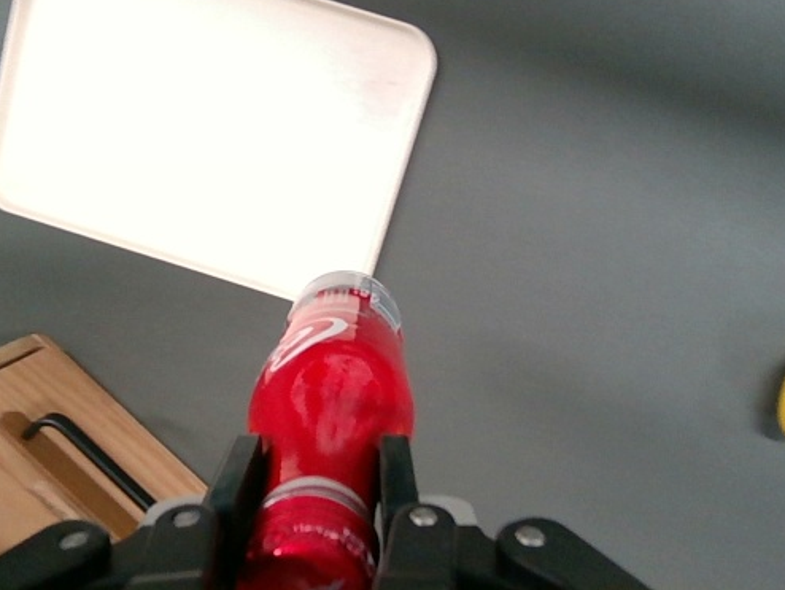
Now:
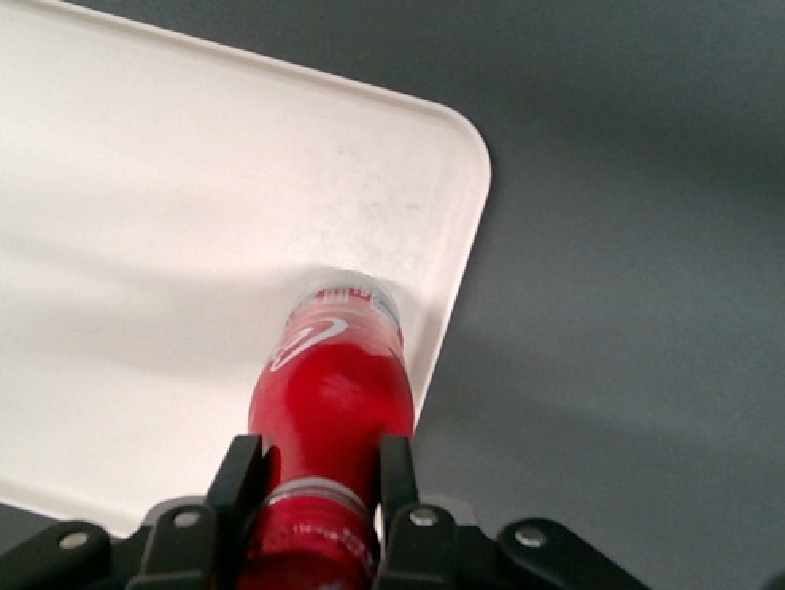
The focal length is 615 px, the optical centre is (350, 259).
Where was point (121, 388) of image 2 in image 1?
[216, 190]
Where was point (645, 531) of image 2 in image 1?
[522, 281]
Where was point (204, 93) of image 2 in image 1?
[272, 15]
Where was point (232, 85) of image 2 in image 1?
[289, 10]
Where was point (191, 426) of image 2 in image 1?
[257, 213]
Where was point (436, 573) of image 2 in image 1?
on the gripper
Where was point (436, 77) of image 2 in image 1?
[404, 8]
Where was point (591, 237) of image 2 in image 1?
[490, 103]
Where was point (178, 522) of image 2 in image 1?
on the gripper
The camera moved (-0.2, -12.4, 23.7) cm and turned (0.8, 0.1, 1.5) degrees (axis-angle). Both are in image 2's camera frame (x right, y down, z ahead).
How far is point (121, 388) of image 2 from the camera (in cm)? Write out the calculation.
Same point in image 1: (216, 190)
Lens distortion: small
Without the rotation = (216, 190) rotated by (-0.8, -0.1, -1.5) degrees = (213, 202)
Parallax in y = 202 − 388 = -186 px
Pixels from centre = 202 − 259 = -57 px
Depth = (focal length × move down − pixels from centre × move ahead) ÷ parallax = (615 × (-12.4) − (-57) × 23.7) ÷ (-186) = (-7626 − (-1350.9)) ÷ (-186) = -6275.1 ÷ (-186) = 33.7 cm
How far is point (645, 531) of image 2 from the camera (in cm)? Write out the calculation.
Same point in image 1: (522, 281)
Lens distortion: small
Without the rotation = (522, 281) rotated by (-0.8, -0.1, -1.5) degrees = (522, 285)
Parallax in y = 285 − 531 = -246 px
Pixels from centre = 285 − 259 = 26 px
Depth = (focal length × move down − pixels from centre × move ahead) ÷ parallax = (615 × (-12.4) − 26 × 23.7) ÷ (-246) = (-7626 − 616.2) ÷ (-246) = -8242.2 ÷ (-246) = 33.5 cm
